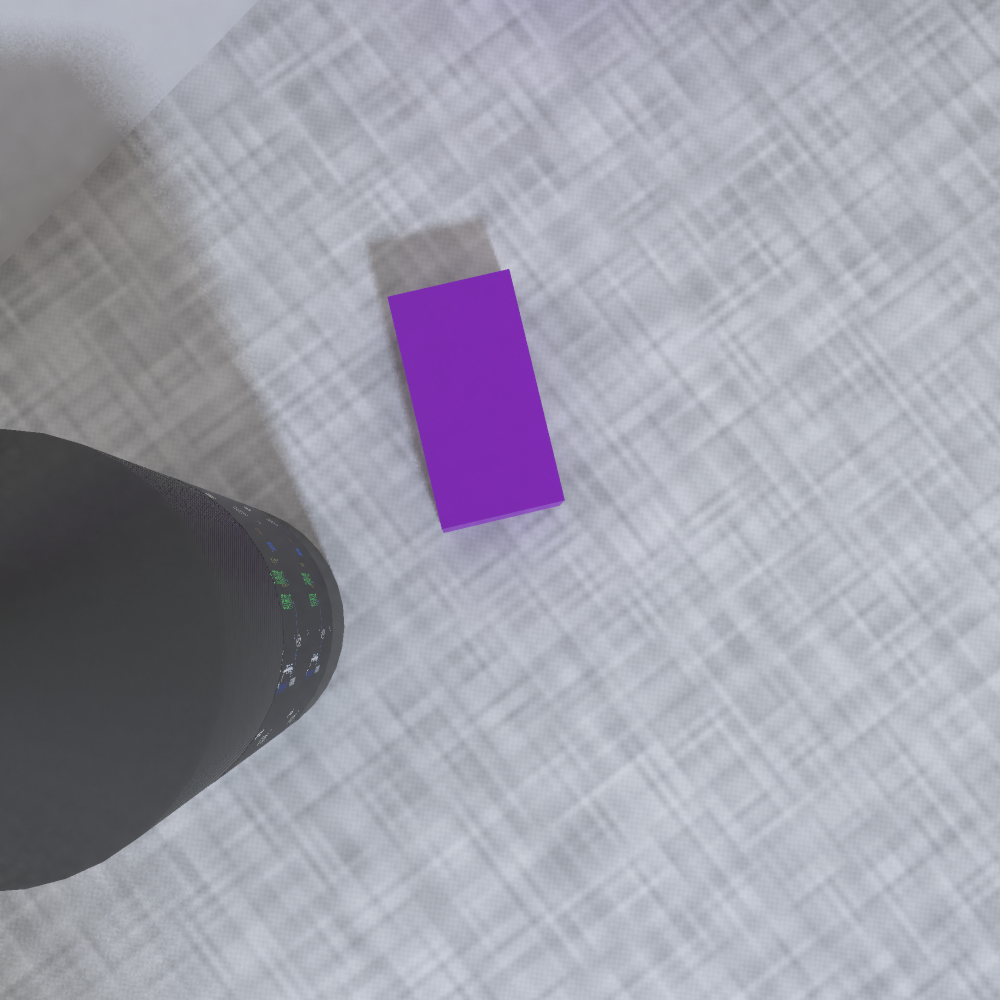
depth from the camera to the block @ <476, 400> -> 46.2 cm
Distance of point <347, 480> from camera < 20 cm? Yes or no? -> no
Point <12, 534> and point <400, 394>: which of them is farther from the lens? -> point <400, 394>
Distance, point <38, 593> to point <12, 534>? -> 1.3 cm
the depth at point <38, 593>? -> 21.7 cm
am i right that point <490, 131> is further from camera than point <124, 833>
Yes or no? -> yes
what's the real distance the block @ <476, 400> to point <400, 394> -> 4.2 cm
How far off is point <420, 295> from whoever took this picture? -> 46.5 cm
